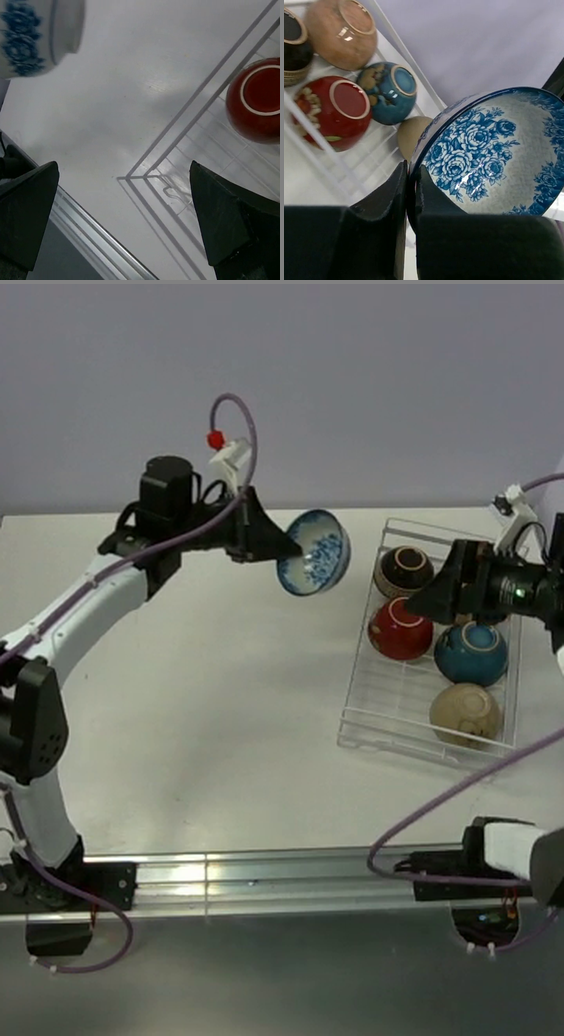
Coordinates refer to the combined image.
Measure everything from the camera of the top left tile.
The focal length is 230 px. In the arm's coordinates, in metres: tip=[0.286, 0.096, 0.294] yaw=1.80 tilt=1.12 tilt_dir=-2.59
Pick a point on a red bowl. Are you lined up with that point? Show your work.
Red bowl: at (266, 96)
Going straight down, the gripper lands at: (224, 170)
Gap right in the picture ~ 0.076 m
Gap up in the picture ~ 0.083 m
Picture right, in the arm's axes = (cos(yaw), sin(yaw)) = (cos(1.80), sin(1.80)) = (-0.227, 0.974)
Picture up, in the arm's axes = (-sin(yaw), cos(yaw)) = (-0.974, -0.227)
Move = gap right * picture right + gap up * picture up = 0.076 * (-0.227, 0.974) + 0.083 * (-0.974, -0.227) = (-0.098, 0.055) m
Goal = tip + move = (0.286, 0.096) + (-0.098, 0.055) = (0.188, 0.151) m
Distance to move = sqrt((-0.098)**2 + 0.055**2) = 0.112 m
Lined up (within 0.02 m)? 0.112 >= 0.02, so no
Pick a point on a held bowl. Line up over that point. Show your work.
Held bowl: at (28, 32)
Going straight down, the gripper lands at: (224, 170)
Gap right in the picture ~ -0.054 m
Gap up in the picture ~ 0.095 m
Picture right, in the arm's axes = (cos(yaw), sin(yaw)) = (cos(1.80), sin(1.80)) = (-0.227, 0.974)
Picture up, in the arm's axes = (-sin(yaw), cos(yaw)) = (-0.974, -0.227)
Move = gap right * picture right + gap up * picture up = -0.054 * (-0.227, 0.974) + 0.095 * (-0.974, -0.227) = (-0.080, -0.074) m
Goal = tip + move = (0.286, 0.096) + (-0.080, -0.074) = (0.206, 0.022) m
Distance to move = sqrt((-0.080)**2 + (-0.074)**2) = 0.109 m
Lined up to begin with (within 0.02 m)? 0.109 >= 0.02, so no
